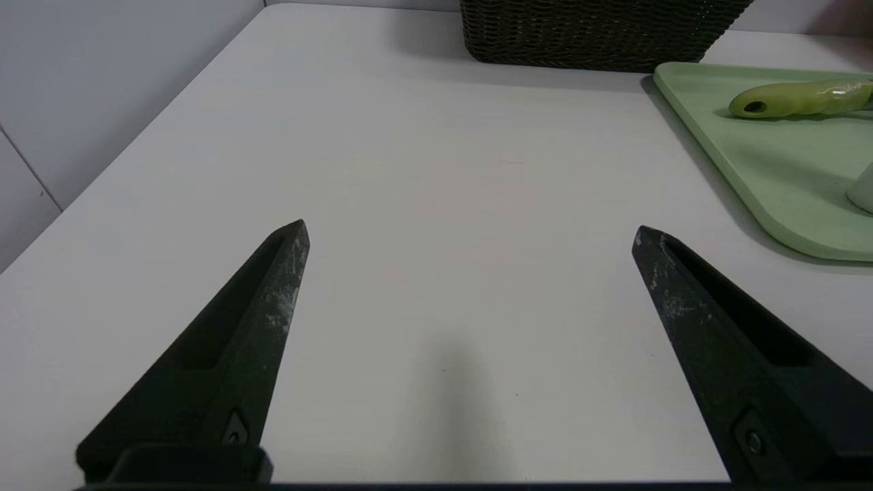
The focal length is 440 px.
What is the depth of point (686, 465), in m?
0.17
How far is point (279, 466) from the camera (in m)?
0.16
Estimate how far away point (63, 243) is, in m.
0.24
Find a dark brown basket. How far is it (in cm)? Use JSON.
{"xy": [600, 31], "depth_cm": 40.5}
